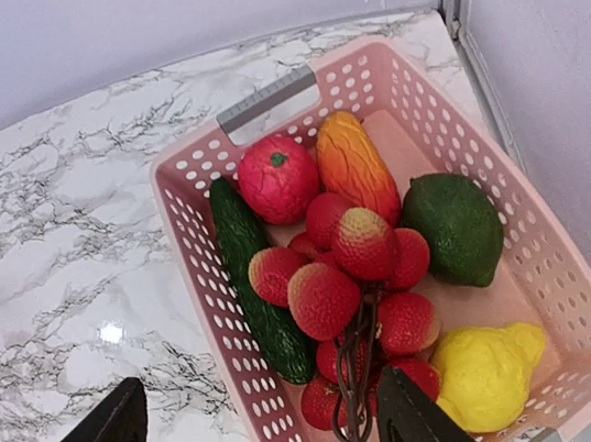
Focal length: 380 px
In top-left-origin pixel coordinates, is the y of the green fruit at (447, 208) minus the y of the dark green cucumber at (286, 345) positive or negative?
Negative
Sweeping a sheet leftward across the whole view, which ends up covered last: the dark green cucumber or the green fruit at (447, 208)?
The dark green cucumber
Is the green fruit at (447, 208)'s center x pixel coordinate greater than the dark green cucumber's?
Yes
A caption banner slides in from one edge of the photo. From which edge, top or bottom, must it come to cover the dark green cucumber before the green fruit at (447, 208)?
Bottom
